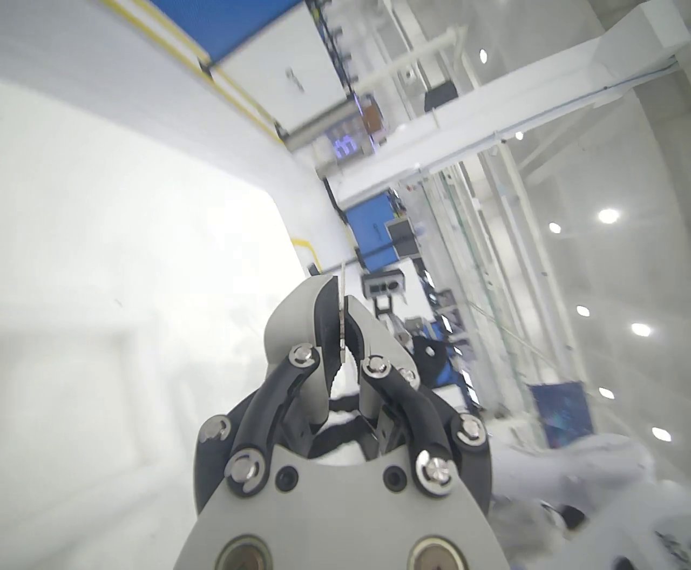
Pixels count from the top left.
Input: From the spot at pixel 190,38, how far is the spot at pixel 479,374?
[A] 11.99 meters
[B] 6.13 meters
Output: [B]
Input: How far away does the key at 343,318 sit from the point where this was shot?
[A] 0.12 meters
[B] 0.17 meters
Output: [A]
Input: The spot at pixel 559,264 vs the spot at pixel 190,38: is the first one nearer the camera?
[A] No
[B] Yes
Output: [A]
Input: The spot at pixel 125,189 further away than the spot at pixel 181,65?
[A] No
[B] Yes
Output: [A]
